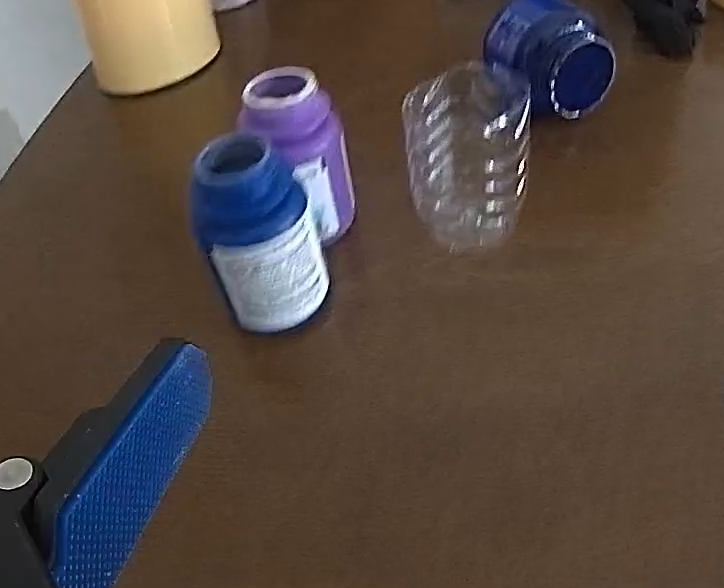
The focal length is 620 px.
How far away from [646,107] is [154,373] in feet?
1.507

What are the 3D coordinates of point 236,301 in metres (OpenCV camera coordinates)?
(-0.066, 0.005, 0.321)

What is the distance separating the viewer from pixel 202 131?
1.644ft

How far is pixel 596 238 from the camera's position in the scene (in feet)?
1.159

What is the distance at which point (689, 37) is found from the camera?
48.8 centimetres

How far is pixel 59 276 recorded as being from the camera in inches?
15.54

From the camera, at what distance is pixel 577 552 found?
0.763 feet

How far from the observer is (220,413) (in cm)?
30.8

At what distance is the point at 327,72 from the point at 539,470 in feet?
1.363

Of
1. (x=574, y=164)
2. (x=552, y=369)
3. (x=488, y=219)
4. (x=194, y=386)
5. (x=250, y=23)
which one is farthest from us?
(x=250, y=23)

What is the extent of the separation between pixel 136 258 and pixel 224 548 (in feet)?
0.699

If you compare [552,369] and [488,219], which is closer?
[552,369]

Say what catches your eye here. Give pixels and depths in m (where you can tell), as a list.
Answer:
- white label (267, 254): 0.296 m
- clear ribbed plastic cup (469, 154)
- purple lidless bottle (301, 149)
- dark blue ribbed jar (550, 49): 0.390 m

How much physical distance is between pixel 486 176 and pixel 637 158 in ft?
0.512

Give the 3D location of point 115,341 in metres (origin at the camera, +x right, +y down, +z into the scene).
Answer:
(-0.148, 0.033, 0.350)

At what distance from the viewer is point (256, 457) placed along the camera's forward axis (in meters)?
0.288

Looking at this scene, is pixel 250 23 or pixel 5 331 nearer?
pixel 5 331

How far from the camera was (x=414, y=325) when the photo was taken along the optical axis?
0.330 m
